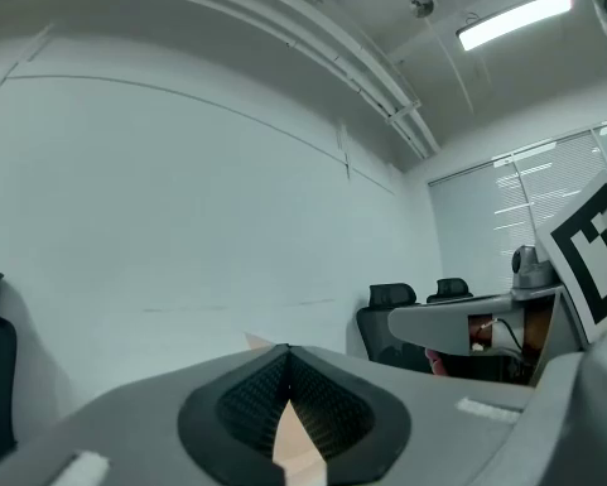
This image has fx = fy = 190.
### Q: distance between the point at (454, 205) and the point at (136, 208)?
[1] 137 cm
[2] 463 cm
[3] 309 cm
[4] 205 cm
3

### Farther one, the point at (168, 197) or the point at (136, 208)?
[1] the point at (168, 197)
[2] the point at (136, 208)
1

### distance camera the point at (133, 239)
[1] 104 cm
[2] 59 cm
[3] 184 cm
2

### What distance is the point at (454, 205) from the camera at?
[1] 214 cm
[2] 116 cm
1

### depth from camera for the point at (153, 316)
[1] 37 cm
[2] 58 cm
2

### Say the depth of the point at (255, 181).
[1] 63 cm
[2] 102 cm
2

### The point at (425, 248) is how far from the point at (153, 316)?
[1] 289 cm
[2] 628 cm
[3] 133 cm
1

### If you measured straight from the point at (133, 239) to the point at (255, 181) with a ruler, what would you get?
[1] 67 cm
[2] 97 cm
[3] 202 cm
[4] 140 cm
1

